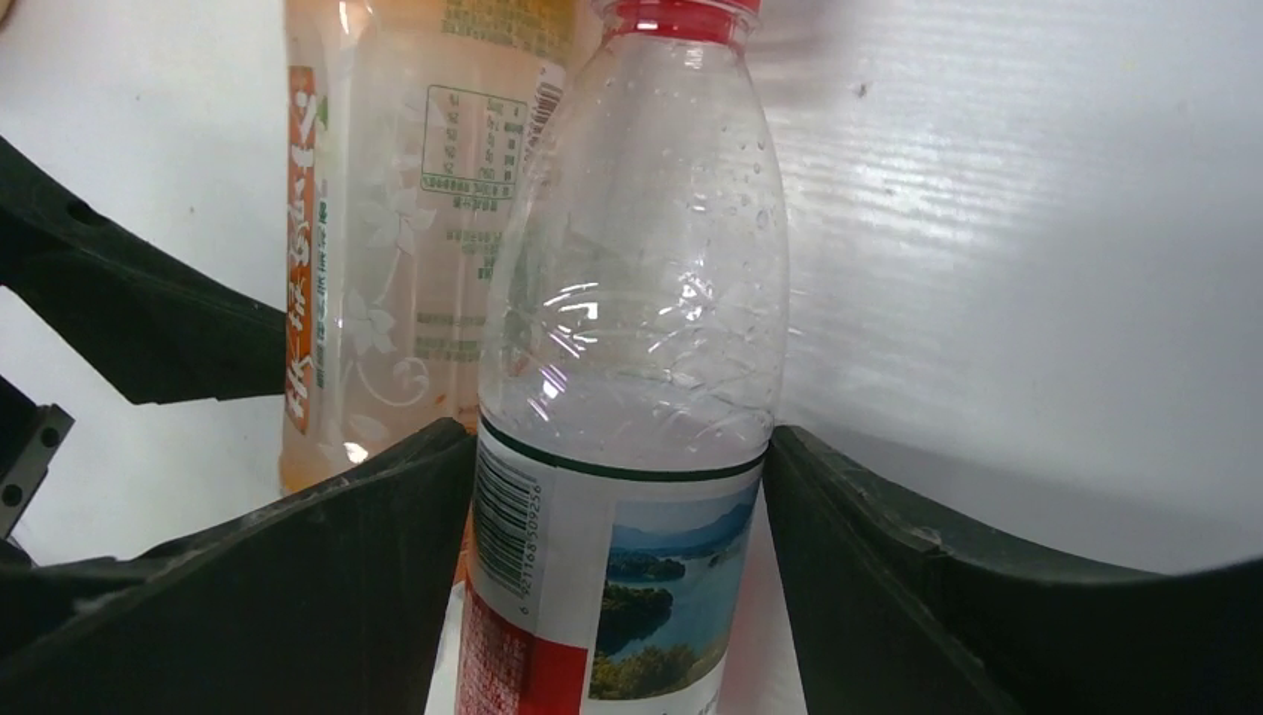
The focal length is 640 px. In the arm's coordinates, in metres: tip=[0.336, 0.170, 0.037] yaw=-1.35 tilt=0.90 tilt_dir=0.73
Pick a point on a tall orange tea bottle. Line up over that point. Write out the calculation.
Tall orange tea bottle: at (428, 78)
Spot straight below the gripper: (615, 433)
Offset right in the picture ~ -0.031 m
Offset up in the picture ~ 0.077 m
Picture right, in the arm's axes = (cos(yaw), sin(yaw)) = (cos(-1.35), sin(-1.35)) = (0.219, -0.976)
Picture up, in the arm's axes = (-sin(yaw), cos(yaw)) = (0.976, 0.219)
Move = offset right * picture right + offset up * picture up = -0.031 * (0.219, -0.976) + 0.077 * (0.976, 0.219) = (0.068, 0.047) m
New position = tip + move = (0.336, 0.170) + (0.068, 0.047) = (0.404, 0.217) m
Distance to move = sqrt(0.068**2 + 0.047**2) = 0.083 m
Lined up to begin with (within 0.02 m)? 0.083 >= 0.02, so no
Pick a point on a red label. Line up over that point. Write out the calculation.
Red label: at (523, 671)
Spot straight below the gripper: (615, 433)
Offset right in the picture ~ 0.001 m
Offset up in the picture ~ -0.040 m
Picture right, in the arm's axes = (cos(yaw), sin(yaw)) = (cos(-1.35), sin(-1.35)) = (0.219, -0.976)
Picture up, in the arm's axes = (-sin(yaw), cos(yaw)) = (0.976, 0.219)
Move = offset right * picture right + offset up * picture up = 0.001 * (0.219, -0.976) + (-0.040) * (0.976, 0.219) = (-0.039, -0.010) m
New position = tip + move = (0.336, 0.170) + (-0.039, -0.010) = (0.297, 0.160) m
Distance to move = sqrt((-0.039)**2 + (-0.010)**2) = 0.040 m
Lined up to begin with (within 0.02 m)? 0.040 >= 0.02, so no
